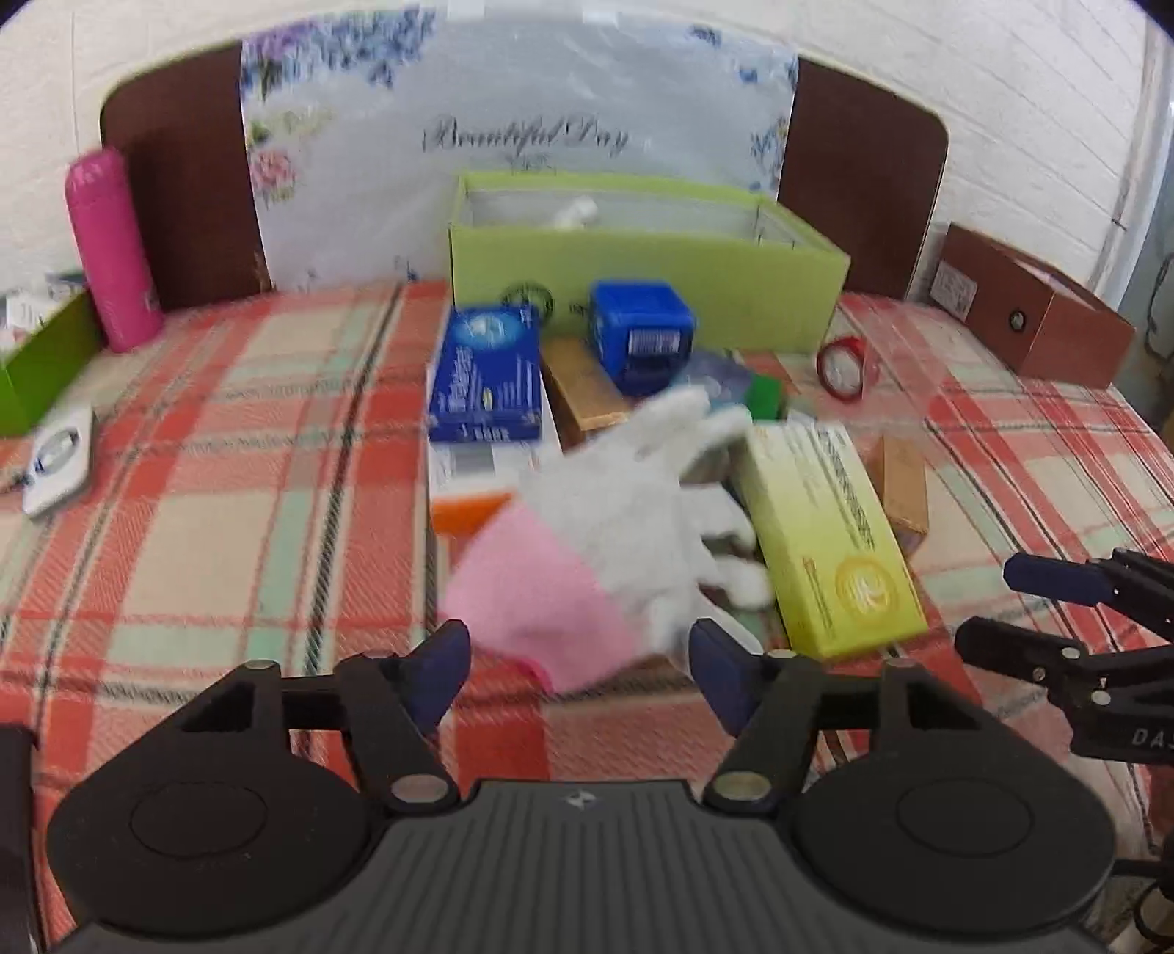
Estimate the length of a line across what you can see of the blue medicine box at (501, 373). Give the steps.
Physical span ≈ 5.5 cm
Edges: (435, 375), (539, 372)
Span in pixels = √((539 - 435)² + (375 - 372)²) = 104 px
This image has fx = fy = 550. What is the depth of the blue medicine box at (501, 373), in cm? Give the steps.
Distance from the camera = focal length · physical span / span in pixels = 550 · 5.5 / 104 = 29.1 cm
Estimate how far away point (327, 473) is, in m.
0.272
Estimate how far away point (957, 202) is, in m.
0.481
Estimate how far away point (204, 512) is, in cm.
24.3
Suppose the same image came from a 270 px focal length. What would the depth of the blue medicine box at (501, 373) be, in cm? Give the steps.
Distance from the camera = focal length · physical span / span in pixels = 270 · 5.5 / 104 = 14.3 cm
